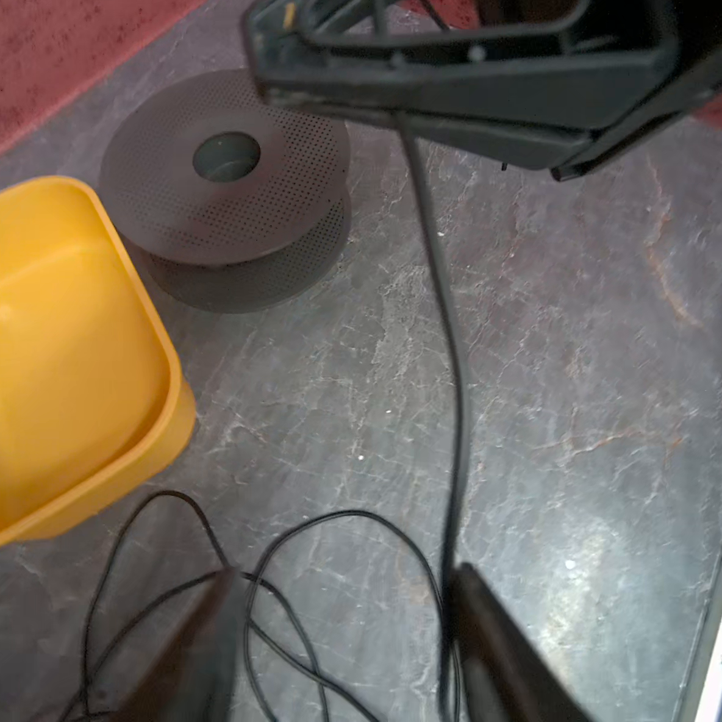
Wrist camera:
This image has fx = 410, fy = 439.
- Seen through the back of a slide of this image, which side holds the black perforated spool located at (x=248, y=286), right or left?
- right
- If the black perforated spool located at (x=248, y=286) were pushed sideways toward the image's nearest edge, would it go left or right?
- left
